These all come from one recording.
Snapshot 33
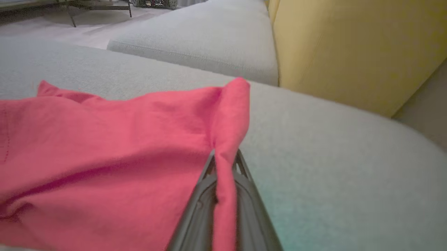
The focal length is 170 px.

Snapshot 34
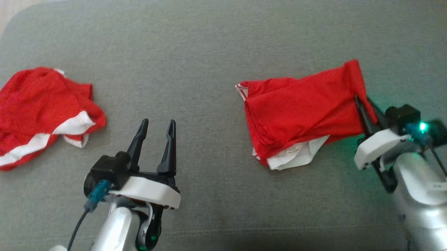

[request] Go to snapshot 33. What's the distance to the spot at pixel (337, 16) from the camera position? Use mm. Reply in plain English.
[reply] 341 millimeters, roughly.
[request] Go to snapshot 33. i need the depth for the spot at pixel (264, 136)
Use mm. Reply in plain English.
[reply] Estimated at 204 millimeters.
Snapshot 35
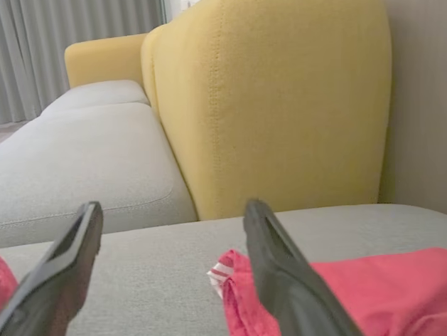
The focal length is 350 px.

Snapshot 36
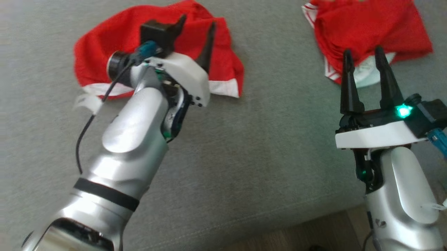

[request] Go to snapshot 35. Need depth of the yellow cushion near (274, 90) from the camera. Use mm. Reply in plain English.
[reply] Depth: 530 millimeters.
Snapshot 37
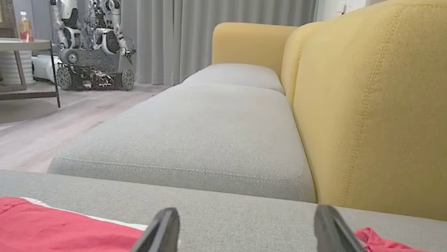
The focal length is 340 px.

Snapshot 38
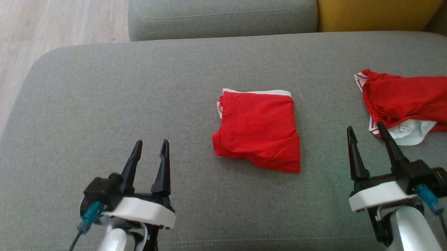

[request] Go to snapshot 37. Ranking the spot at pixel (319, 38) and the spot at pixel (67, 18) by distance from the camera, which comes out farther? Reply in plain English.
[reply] Looks like the spot at pixel (67, 18).
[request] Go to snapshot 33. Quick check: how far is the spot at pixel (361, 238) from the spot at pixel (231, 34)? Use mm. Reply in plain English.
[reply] They're about 662 millimeters apart.
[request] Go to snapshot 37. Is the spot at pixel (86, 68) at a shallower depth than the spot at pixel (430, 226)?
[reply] no
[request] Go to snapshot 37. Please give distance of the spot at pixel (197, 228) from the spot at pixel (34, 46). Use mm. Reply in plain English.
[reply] Somewhere around 2261 millimeters.
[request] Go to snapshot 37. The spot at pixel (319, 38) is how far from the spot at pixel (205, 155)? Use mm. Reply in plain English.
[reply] Best guess: 610 millimeters.
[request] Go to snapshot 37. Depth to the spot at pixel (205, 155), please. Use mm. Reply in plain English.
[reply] Depth: 691 millimeters.
